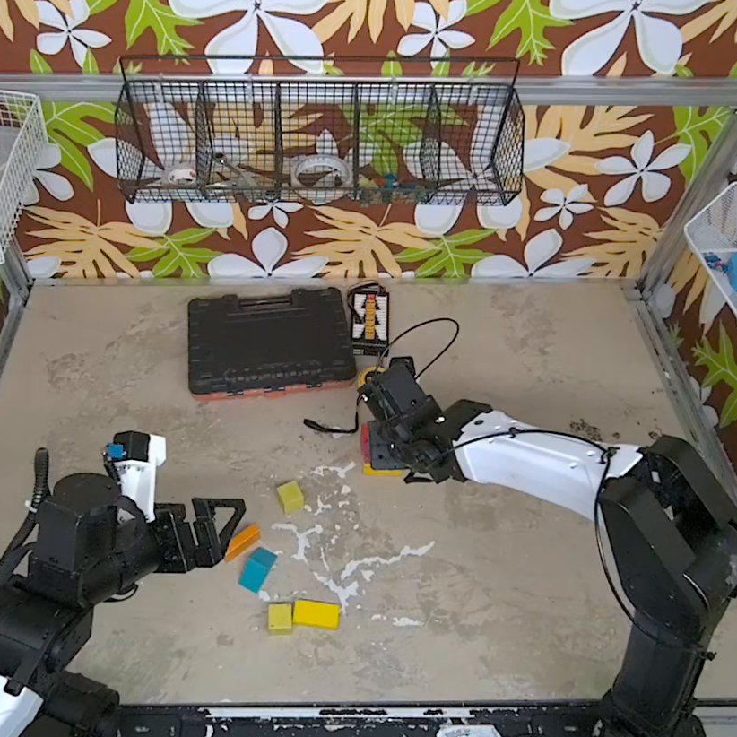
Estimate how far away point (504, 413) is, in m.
0.670
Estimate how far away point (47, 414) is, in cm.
106.4
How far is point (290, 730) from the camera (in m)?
0.773
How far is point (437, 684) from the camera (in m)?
0.804
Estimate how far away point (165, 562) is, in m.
0.661
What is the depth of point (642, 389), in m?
1.083
